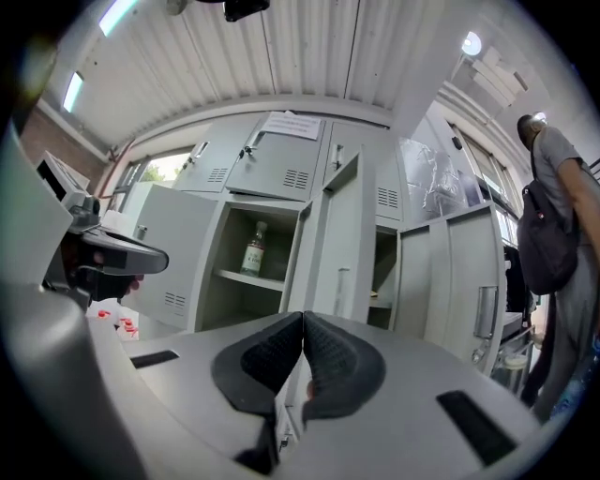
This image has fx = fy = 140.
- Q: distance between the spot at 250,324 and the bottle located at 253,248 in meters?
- 0.423 m
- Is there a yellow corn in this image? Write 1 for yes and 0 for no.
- 0
